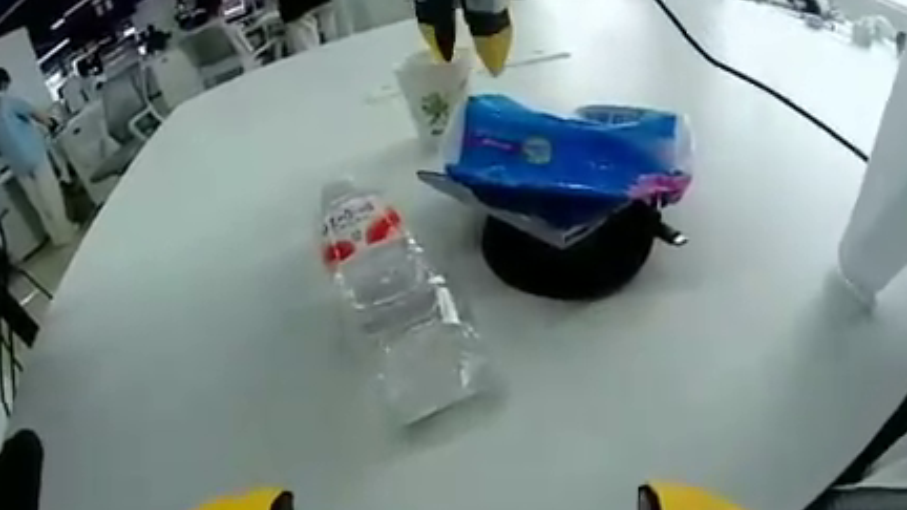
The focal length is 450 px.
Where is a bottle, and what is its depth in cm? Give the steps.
Location: (402, 307)
Endpoints: (348, 313), (439, 274)
Size in pixels = √((439 - 348)² + (313 - 274)²) = 99 px
Physical size ≈ 4.6 cm
Depth = focal length × physical size / size in pixels = 450 × 4.6 / 99 = 20.9 cm
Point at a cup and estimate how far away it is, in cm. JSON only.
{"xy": [435, 87], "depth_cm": 34.0}
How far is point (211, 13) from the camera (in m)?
1.93
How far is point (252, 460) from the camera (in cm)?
19.6
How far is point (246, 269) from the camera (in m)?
0.31
